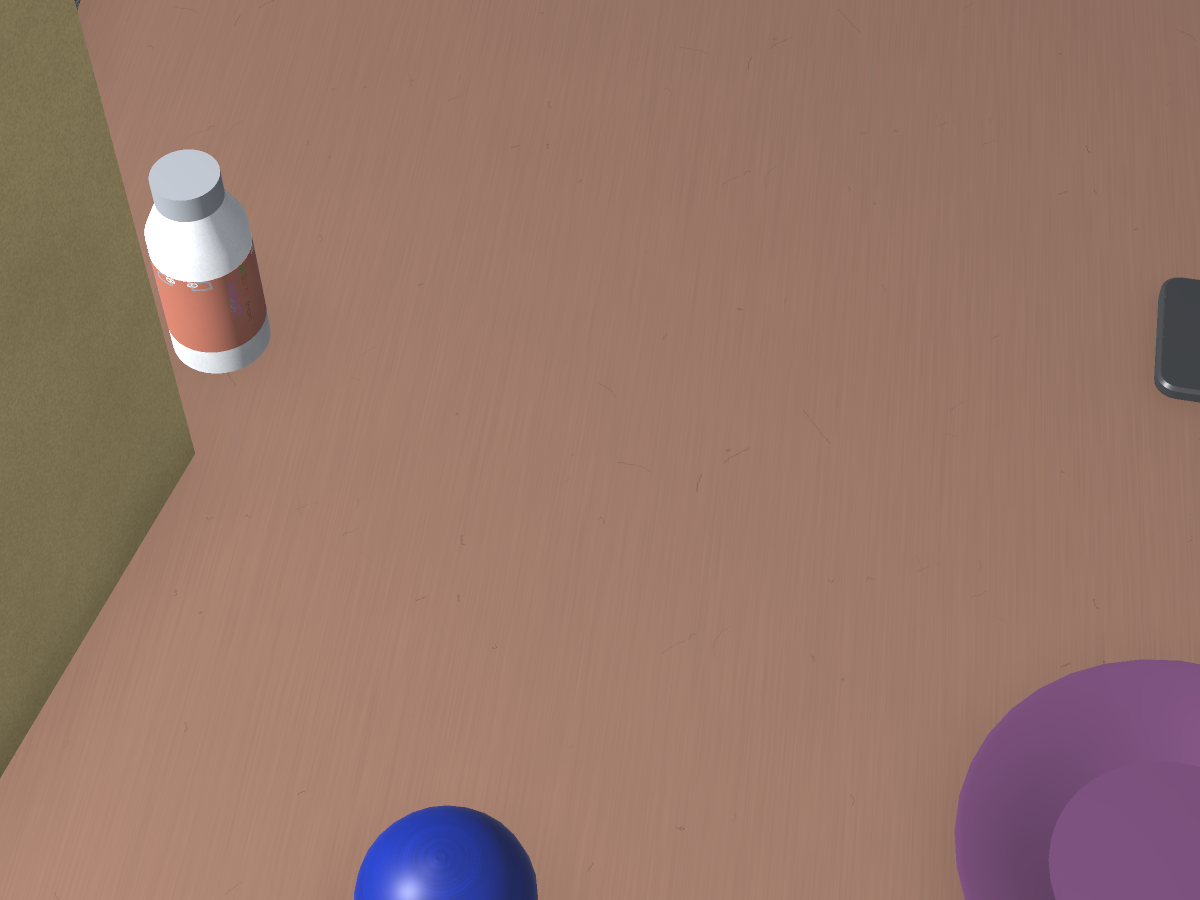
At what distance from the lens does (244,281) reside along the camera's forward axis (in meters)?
0.928

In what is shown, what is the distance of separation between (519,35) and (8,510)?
1.410 ft

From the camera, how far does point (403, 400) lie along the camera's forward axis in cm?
95.3

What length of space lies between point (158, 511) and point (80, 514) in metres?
0.074

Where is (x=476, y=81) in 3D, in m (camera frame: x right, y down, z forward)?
(-0.063, -0.187, 1.077)

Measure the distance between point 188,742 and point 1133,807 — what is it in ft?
1.224

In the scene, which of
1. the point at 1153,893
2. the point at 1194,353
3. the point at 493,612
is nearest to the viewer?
the point at 1153,893

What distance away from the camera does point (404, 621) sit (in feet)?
2.895

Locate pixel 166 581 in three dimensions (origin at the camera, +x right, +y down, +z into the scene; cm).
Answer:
(-18.3, 5.5, 89.5)

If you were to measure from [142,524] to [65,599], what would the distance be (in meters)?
0.062

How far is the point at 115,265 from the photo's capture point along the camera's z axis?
2.666ft

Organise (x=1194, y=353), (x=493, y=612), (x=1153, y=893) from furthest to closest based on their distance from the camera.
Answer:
(x=1194, y=353)
(x=493, y=612)
(x=1153, y=893)

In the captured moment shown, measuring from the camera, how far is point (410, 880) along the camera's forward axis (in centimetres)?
74.2

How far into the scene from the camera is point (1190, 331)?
963 mm

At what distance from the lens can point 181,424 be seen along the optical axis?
0.913 metres

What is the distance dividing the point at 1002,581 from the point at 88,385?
382mm

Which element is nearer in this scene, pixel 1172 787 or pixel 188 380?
pixel 1172 787

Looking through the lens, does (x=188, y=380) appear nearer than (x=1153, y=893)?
No

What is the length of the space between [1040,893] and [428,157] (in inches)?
18.44

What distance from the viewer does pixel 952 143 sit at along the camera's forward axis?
3.437ft

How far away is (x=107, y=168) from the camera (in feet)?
2.575

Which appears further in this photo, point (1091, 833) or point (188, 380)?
point (188, 380)

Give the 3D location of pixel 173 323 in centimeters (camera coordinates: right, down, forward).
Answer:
(-19.0, -5.6, 94.5)
